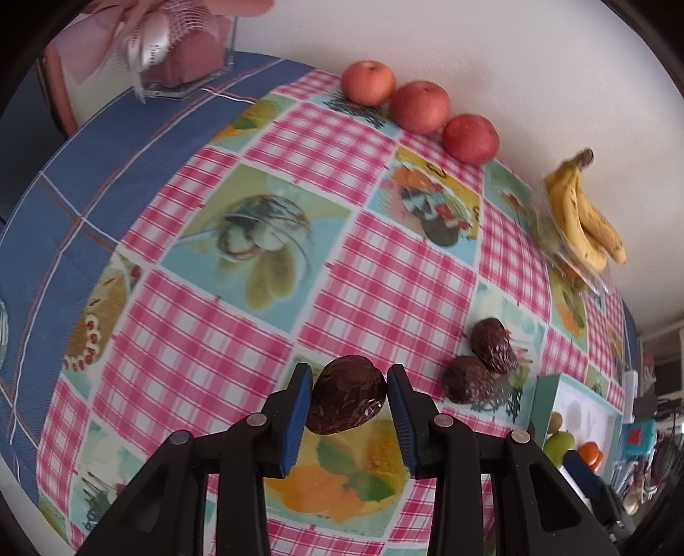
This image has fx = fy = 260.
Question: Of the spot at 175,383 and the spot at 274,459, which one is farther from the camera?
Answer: The spot at 175,383, I'd say.

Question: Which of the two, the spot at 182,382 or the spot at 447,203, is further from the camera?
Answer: The spot at 447,203.

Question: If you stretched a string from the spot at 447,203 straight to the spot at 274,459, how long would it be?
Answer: They're about 261 mm apart.

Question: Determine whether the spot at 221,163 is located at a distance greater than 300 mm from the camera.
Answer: No

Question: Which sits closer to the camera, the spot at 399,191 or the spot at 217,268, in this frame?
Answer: The spot at 217,268 sits closer.

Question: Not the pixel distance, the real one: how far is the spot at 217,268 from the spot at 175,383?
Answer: roughly 84 mm

